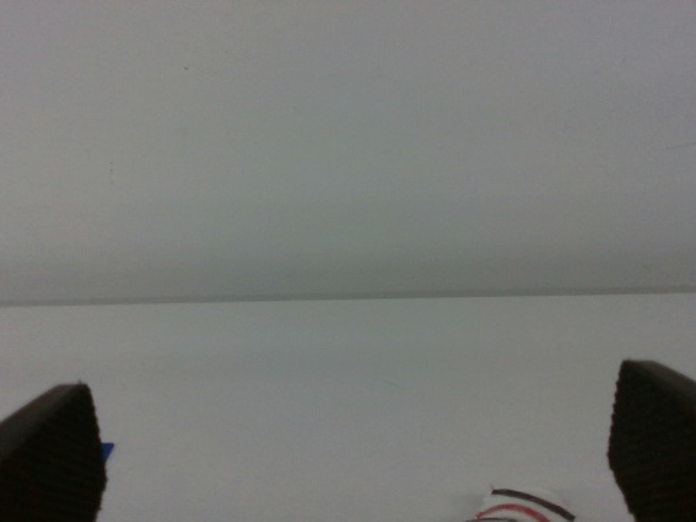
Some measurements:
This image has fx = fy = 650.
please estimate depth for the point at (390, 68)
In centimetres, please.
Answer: 58.1
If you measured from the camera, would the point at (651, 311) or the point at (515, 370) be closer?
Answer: point at (515, 370)
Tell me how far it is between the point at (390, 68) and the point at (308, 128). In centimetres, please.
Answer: 9.0
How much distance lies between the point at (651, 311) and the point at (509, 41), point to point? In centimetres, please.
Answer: 26.3
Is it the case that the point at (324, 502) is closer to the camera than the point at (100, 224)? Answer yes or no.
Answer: yes
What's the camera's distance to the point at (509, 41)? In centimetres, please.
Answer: 57.5
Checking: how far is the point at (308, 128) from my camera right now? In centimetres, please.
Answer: 59.9
